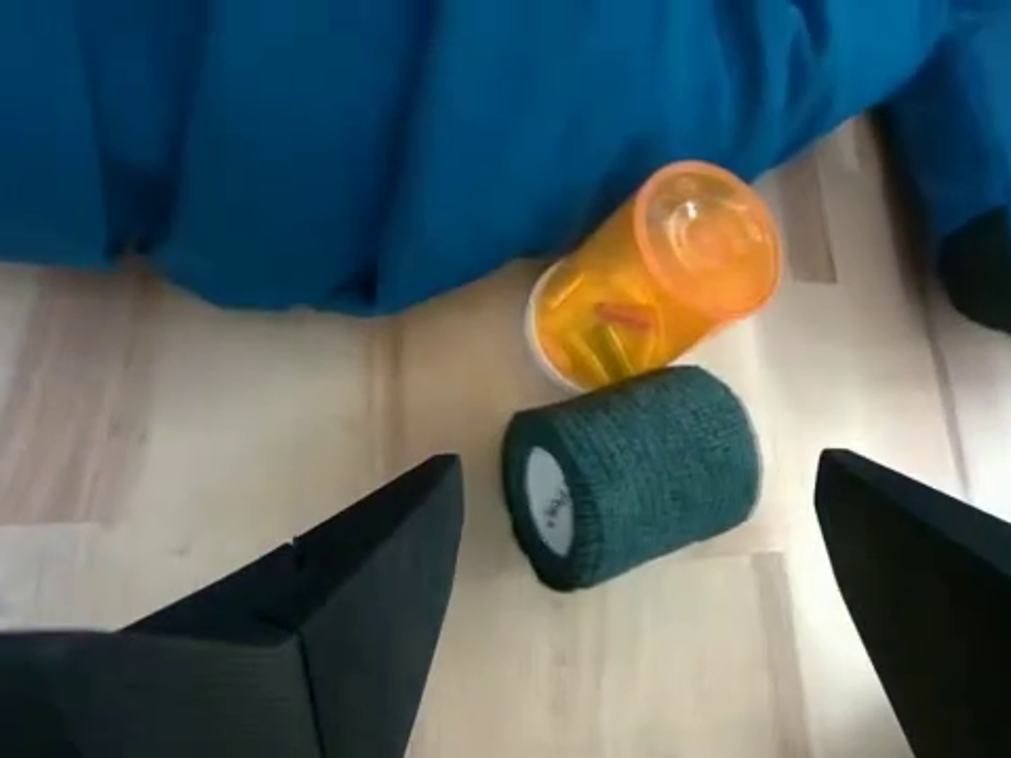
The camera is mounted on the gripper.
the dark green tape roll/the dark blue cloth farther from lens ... dark green tape roll
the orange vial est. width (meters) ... 0.04
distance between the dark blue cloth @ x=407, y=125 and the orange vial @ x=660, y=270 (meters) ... 0.06
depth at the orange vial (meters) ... 0.15
